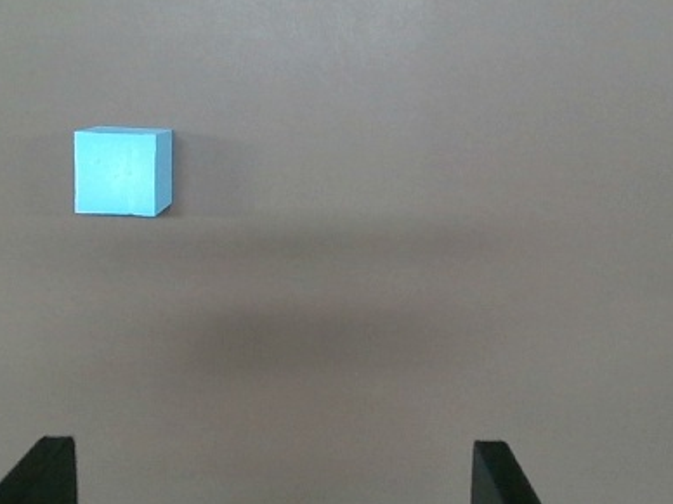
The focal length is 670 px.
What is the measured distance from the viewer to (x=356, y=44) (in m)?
0.519

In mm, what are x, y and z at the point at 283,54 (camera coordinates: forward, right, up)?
(520, -42, 156)

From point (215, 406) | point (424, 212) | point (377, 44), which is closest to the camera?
point (377, 44)

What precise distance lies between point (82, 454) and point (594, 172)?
504 millimetres

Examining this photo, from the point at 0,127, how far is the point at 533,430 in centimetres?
52.2

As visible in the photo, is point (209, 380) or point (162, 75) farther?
point (209, 380)

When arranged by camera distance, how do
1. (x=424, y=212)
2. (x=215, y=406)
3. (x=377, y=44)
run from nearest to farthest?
(x=377, y=44) < (x=424, y=212) < (x=215, y=406)

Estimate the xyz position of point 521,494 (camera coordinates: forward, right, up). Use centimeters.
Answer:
(12.8, 3.4, -4.5)

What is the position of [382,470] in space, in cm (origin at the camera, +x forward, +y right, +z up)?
(62.0, 4.1, -19.5)

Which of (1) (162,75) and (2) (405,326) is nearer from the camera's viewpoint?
(1) (162,75)

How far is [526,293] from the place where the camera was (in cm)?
57.9

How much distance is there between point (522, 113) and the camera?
1.767 feet

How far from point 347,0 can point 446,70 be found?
3.75 inches

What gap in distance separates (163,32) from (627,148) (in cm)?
38.5

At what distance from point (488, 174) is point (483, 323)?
12.9 centimetres

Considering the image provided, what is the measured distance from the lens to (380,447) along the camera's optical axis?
614mm

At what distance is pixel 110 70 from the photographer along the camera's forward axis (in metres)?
0.518

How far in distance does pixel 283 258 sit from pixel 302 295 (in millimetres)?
36

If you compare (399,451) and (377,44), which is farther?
(399,451)

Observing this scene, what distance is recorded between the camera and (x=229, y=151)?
539 millimetres

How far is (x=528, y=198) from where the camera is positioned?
55.7 cm

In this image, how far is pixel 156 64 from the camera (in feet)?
1.701

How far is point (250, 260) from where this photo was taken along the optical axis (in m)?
0.564
